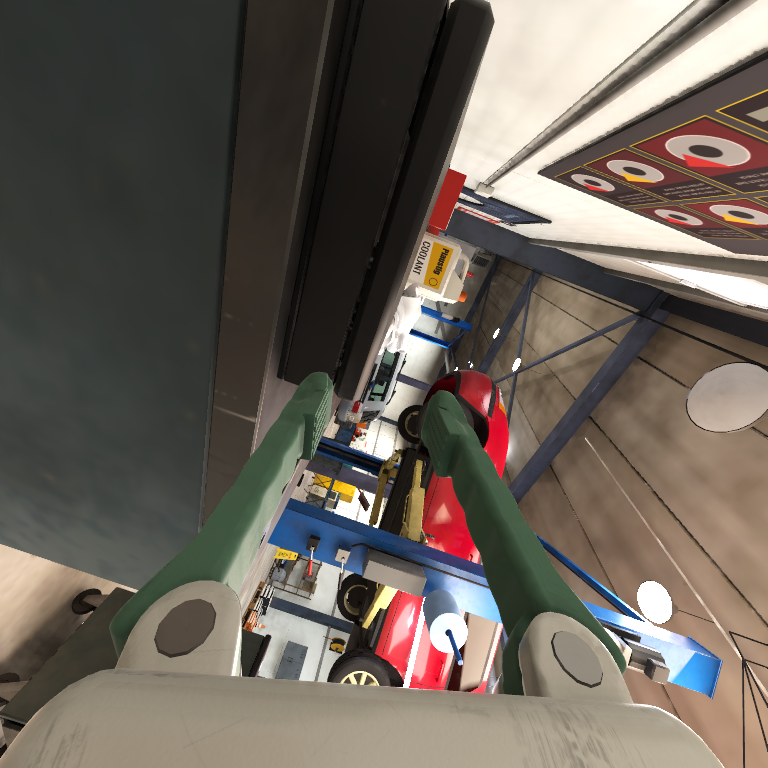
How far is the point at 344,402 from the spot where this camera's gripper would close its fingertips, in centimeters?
734.7

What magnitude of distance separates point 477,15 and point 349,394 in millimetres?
222

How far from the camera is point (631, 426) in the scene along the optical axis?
4.473m

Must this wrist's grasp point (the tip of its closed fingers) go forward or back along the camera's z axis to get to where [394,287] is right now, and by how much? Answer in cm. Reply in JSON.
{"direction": "forward", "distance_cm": 3.4}

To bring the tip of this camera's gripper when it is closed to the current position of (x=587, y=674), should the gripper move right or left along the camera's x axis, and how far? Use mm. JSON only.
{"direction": "right", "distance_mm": 42}

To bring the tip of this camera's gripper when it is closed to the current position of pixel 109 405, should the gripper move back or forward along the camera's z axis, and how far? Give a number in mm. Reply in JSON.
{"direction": "forward", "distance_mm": 88}

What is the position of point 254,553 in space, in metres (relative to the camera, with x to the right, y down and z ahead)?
(-0.038, 0.050, 0.091)

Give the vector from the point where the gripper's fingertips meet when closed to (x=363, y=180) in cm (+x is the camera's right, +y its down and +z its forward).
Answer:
(-0.9, -13.4, 0.7)

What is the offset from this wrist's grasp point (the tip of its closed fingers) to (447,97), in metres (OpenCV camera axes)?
(0.036, -0.164, -0.014)

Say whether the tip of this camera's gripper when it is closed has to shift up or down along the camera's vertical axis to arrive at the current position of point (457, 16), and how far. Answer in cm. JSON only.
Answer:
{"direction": "up", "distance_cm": 19.0}

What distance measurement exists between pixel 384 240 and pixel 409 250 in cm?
1.7

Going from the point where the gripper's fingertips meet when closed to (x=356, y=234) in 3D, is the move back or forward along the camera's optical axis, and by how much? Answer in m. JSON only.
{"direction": "forward", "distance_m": 0.021}

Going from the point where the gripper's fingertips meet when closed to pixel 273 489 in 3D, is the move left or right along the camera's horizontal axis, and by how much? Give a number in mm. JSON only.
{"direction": "left", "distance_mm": 33}

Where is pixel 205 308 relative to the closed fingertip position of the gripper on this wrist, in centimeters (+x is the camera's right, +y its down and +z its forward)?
(-11.9, -6.6, 3.7)

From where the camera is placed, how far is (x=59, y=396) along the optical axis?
0.877 ft

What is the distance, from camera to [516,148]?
109.0 cm

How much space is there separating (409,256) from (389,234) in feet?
0.061

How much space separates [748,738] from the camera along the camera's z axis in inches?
95.32

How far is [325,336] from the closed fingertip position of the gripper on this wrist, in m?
0.084

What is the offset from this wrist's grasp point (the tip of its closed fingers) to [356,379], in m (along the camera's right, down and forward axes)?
(-0.019, -0.018, 0.067)
